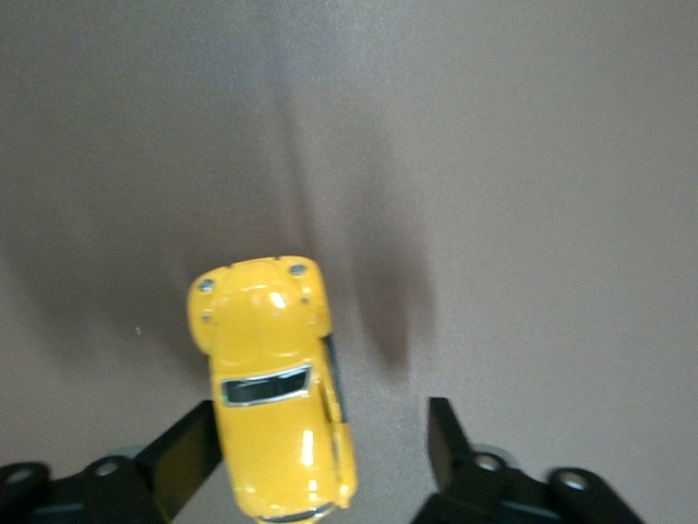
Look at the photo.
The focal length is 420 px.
farther from lens, point <201, 308> or point <154, 430>:
Point <154, 430>
lens-to-car near <273, 371> distance:
13 centimetres
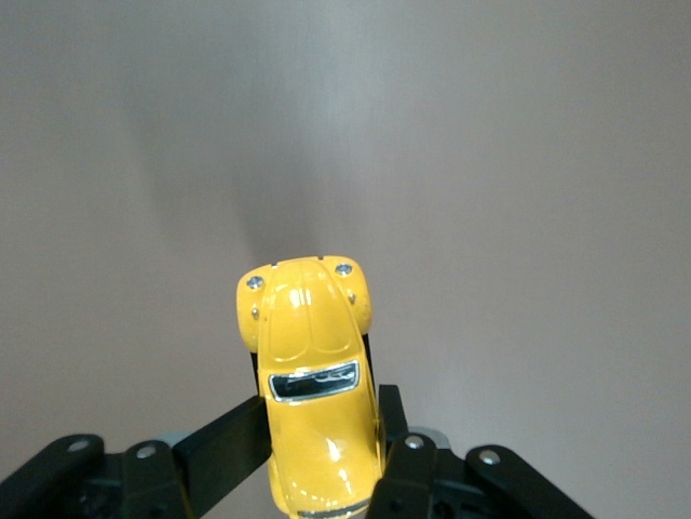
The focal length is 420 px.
farther from lens, point <146, 321> or the car near <311, 358>:
Point <146, 321>
lens-to-point <287, 399> distance:
14 centimetres
